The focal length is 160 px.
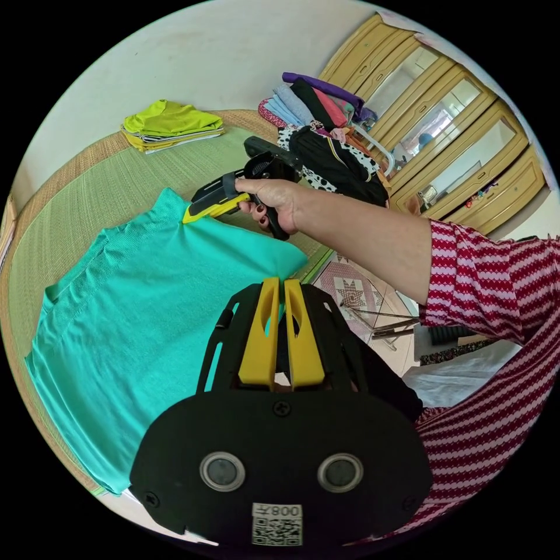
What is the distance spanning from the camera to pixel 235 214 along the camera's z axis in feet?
1.005

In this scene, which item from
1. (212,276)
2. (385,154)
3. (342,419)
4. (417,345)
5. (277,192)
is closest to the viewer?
(342,419)

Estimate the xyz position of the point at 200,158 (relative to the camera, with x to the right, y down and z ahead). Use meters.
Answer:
(-0.228, -0.351, 0.341)

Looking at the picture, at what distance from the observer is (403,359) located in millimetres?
1179

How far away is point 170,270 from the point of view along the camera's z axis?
0.217 m

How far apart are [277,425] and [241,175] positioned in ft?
0.876

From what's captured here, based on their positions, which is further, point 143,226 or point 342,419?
point 143,226

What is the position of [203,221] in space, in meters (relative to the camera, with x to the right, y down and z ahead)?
(-0.127, -0.101, 0.234)

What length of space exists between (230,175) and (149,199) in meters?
0.213

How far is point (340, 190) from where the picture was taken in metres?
0.475

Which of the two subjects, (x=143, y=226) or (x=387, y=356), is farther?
(x=387, y=356)

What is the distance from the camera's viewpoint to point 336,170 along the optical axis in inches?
18.59

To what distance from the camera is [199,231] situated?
0.236 meters

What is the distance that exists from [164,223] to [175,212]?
0.098 ft

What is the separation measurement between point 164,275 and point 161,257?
1.34 inches

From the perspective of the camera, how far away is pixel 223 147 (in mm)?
395

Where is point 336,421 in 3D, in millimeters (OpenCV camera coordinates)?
(18, 46, 42)

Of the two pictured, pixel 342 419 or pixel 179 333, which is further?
pixel 179 333

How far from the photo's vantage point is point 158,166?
0.281 meters

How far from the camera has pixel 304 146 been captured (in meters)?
0.499

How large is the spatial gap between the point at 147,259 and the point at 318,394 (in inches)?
11.41

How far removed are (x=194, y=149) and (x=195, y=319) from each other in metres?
0.498

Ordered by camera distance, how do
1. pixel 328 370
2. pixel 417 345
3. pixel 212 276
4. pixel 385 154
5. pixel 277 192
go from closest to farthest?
pixel 328 370
pixel 277 192
pixel 212 276
pixel 417 345
pixel 385 154
